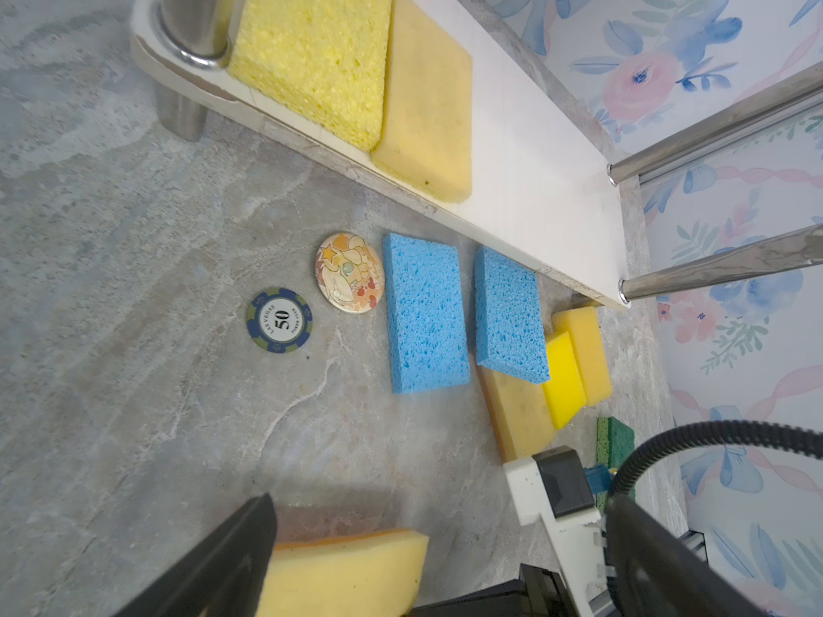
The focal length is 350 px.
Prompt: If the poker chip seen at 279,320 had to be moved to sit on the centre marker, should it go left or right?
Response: Right.

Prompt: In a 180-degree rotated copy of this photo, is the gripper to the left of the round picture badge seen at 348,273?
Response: Yes.

